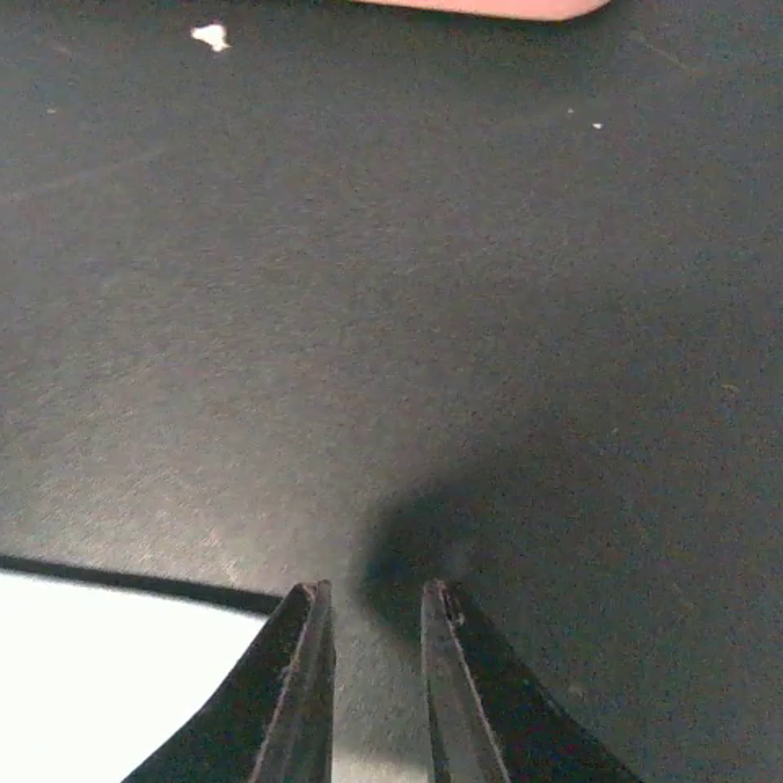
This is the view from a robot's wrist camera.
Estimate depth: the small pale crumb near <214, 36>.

0.111 meters

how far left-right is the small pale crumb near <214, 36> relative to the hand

0.029 meters left

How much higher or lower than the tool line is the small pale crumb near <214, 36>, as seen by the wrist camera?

0.079 meters up

